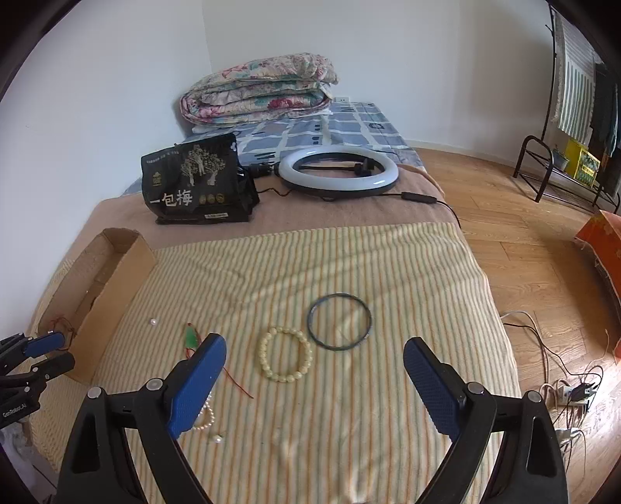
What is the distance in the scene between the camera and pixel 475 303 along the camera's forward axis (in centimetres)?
25.4

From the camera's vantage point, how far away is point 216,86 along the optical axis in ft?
2.544

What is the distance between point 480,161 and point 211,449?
1.997 m

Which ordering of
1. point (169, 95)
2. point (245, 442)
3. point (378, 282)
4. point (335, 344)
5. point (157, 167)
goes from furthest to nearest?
point (169, 95)
point (157, 167)
point (378, 282)
point (335, 344)
point (245, 442)

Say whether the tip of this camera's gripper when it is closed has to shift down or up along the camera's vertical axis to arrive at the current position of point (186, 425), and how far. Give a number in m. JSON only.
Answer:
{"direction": "down", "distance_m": 0.017}

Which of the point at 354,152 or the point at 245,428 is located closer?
the point at 245,428

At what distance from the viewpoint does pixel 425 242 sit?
31.7cm

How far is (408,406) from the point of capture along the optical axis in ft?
0.620

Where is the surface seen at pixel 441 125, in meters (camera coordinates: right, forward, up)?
(0.888, 1.244, 0.992)

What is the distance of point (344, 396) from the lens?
0.670 ft

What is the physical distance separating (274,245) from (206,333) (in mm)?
157

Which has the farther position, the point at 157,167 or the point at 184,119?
the point at 184,119

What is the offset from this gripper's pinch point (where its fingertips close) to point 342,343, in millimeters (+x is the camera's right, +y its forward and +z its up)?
(31, 111, -41)

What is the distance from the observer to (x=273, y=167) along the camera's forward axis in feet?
1.646

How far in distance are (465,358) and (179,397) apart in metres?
0.264

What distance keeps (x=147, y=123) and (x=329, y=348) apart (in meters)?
1.104

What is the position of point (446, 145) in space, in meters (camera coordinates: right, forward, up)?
(0.963, 1.355, 0.888)

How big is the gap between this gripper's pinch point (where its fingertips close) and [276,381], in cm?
12.2

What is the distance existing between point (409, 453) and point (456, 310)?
171mm

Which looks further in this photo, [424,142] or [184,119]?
[424,142]

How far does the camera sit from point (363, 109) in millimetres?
1046

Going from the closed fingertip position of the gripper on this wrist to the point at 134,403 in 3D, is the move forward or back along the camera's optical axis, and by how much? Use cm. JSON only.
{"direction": "back", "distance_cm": 7.7}

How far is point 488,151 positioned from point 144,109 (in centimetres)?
215.6

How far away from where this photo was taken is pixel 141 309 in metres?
0.283

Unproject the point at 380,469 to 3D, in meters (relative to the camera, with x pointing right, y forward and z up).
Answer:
(0.060, 0.151, -0.179)

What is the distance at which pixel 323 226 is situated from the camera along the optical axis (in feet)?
1.208

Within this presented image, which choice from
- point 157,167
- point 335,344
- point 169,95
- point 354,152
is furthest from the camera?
point 169,95
